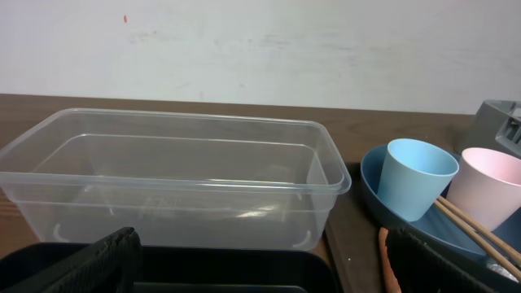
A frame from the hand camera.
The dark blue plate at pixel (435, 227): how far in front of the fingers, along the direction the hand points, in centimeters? 17.5
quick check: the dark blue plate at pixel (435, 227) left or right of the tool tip right
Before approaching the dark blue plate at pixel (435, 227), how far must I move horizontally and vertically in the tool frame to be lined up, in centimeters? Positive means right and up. [21.2, -15.8]
